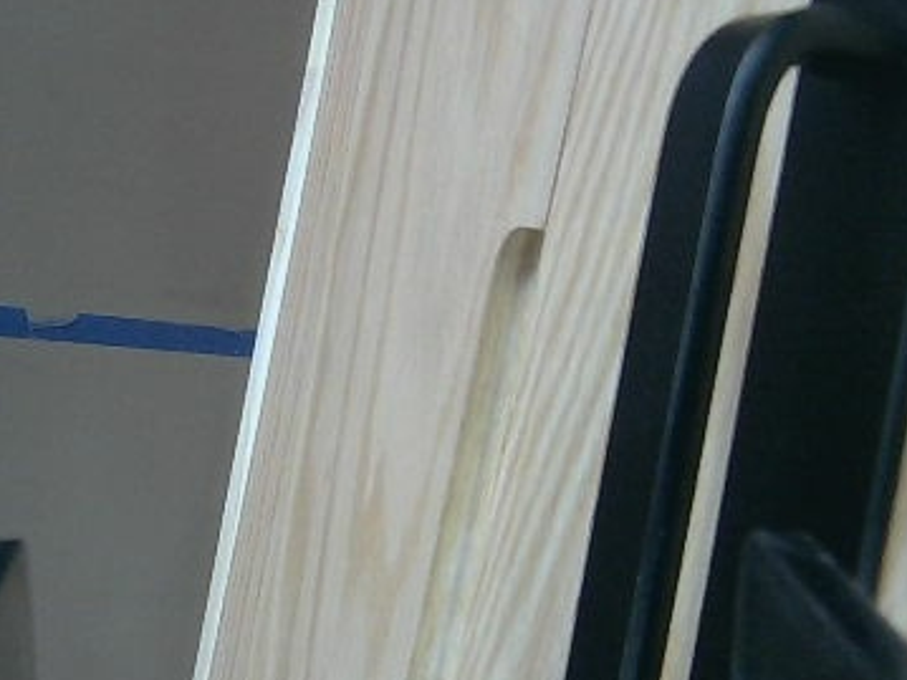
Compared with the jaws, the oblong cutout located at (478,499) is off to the right.
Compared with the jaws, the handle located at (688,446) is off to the right.
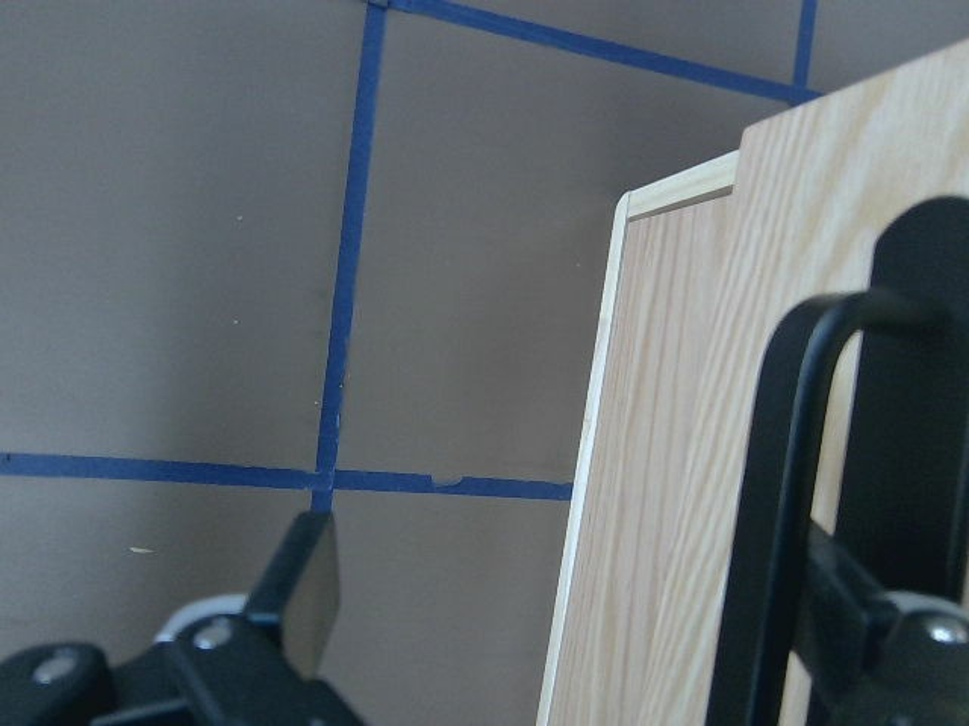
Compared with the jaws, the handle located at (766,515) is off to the right.
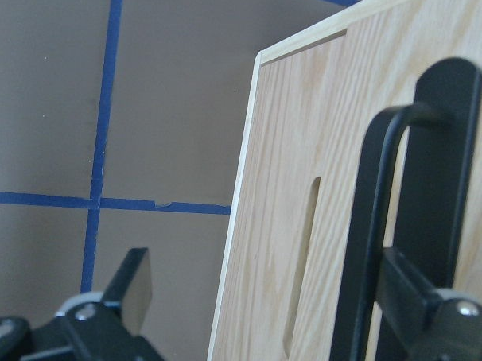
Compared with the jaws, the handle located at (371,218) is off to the right.
